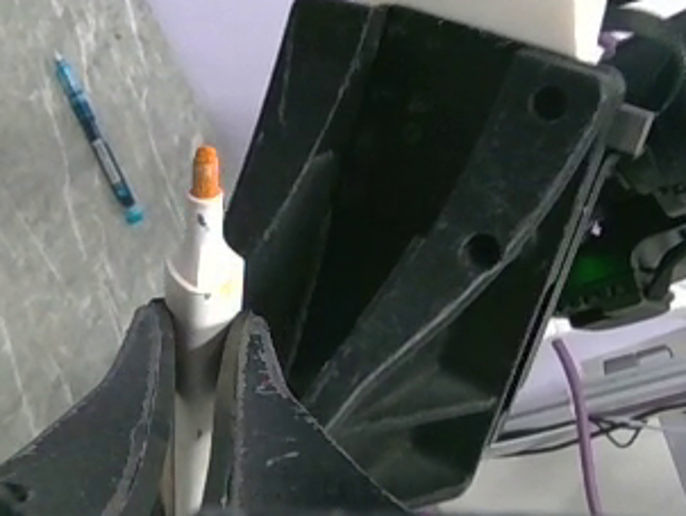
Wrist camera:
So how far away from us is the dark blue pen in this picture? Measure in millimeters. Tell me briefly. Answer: 565 mm.
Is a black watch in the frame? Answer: no
